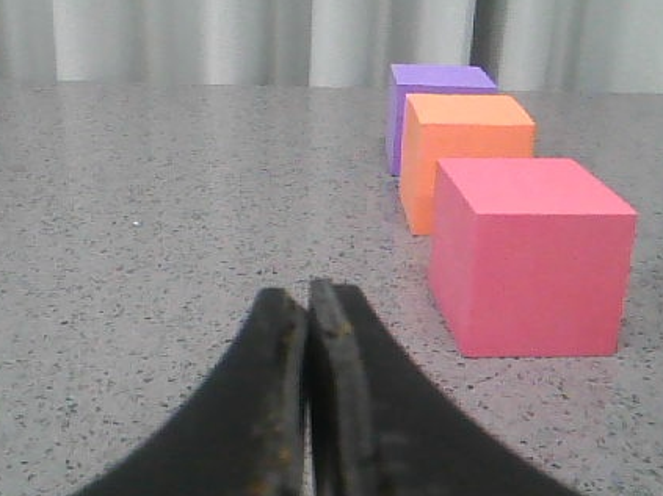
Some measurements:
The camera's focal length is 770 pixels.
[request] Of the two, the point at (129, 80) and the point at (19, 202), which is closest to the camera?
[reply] The point at (19, 202).
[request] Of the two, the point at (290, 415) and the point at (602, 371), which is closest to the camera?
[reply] The point at (290, 415).
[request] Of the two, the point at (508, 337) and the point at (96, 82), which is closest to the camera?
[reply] The point at (508, 337).
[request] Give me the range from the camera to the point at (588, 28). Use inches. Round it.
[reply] 29 in.
